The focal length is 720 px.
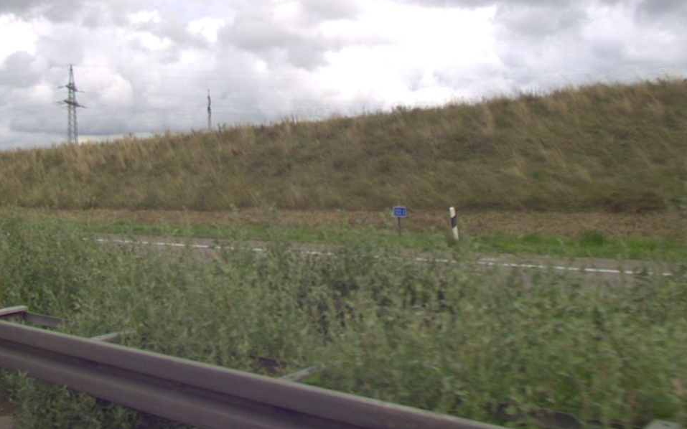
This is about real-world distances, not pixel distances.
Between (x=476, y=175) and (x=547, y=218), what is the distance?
148 inches

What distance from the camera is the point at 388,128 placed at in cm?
3124

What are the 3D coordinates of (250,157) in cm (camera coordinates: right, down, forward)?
(-448, -263, 3384)

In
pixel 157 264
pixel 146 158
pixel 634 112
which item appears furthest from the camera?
pixel 146 158

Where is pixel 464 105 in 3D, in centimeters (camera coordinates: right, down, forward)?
(490, -441, 3024)

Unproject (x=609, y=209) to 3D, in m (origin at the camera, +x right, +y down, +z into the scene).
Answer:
(7.60, -0.15, 21.72)

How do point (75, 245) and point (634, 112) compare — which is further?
point (634, 112)

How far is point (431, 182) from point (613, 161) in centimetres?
593

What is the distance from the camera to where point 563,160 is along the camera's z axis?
24.2m

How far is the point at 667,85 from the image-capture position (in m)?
25.7

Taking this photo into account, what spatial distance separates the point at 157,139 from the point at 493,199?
78.8 feet

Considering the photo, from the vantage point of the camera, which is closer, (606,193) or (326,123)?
(606,193)

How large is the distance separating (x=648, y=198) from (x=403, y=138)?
1108 cm

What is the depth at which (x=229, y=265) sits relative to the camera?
5.69m

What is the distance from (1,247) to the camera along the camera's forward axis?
6.64 meters

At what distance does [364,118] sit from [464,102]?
5.34 metres

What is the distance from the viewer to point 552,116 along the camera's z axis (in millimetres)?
27026

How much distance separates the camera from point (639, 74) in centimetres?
2617

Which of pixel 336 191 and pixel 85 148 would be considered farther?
pixel 85 148

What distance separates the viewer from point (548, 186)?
76.7 ft

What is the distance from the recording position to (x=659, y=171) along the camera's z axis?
22.0 meters

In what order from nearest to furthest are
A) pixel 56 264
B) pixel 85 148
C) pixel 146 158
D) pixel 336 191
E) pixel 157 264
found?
1. pixel 157 264
2. pixel 56 264
3. pixel 336 191
4. pixel 146 158
5. pixel 85 148

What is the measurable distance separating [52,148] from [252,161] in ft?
75.4
